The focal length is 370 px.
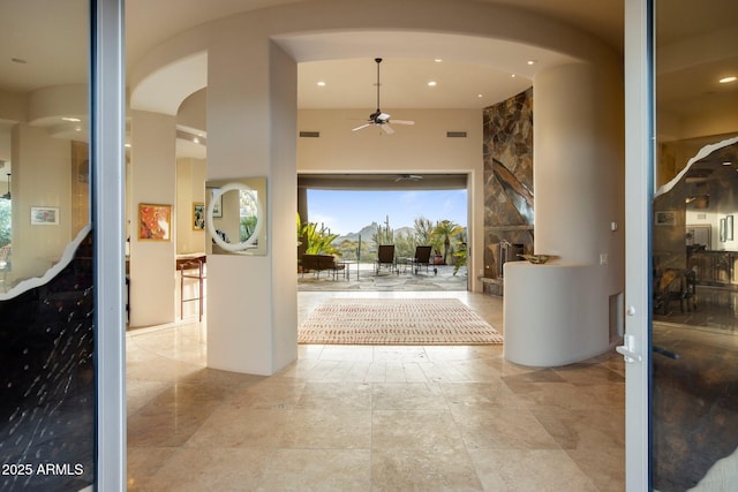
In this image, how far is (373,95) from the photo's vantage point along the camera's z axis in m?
7.81

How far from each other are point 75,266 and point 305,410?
2071 millimetres

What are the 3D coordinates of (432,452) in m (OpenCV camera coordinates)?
(0.40, 1.31, 2.34)

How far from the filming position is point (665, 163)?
143 cm

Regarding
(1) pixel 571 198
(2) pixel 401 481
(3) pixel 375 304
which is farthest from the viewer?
(3) pixel 375 304

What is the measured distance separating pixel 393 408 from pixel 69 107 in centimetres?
273

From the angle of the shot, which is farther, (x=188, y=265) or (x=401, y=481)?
(x=188, y=265)

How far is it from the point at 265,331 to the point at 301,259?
278 inches

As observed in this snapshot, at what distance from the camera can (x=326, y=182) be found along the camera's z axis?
1187 cm

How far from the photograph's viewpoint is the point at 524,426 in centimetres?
264

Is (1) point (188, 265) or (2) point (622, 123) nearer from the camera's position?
(2) point (622, 123)

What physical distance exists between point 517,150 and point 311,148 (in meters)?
4.64

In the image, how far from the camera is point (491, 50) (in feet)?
13.0

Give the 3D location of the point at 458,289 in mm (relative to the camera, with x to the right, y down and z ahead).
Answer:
(2233, 1095, 9250)

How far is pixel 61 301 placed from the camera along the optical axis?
129cm

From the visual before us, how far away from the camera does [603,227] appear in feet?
14.0

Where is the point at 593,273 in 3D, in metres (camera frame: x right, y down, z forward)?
(2.50, 0.31, 4.13)

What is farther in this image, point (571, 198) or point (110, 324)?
point (571, 198)

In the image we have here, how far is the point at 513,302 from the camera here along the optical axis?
3.98 metres

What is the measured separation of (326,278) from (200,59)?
25.9 ft

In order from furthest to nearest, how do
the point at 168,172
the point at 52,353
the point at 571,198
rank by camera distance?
the point at 168,172, the point at 571,198, the point at 52,353

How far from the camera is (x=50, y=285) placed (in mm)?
1277

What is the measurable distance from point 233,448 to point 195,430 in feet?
1.40
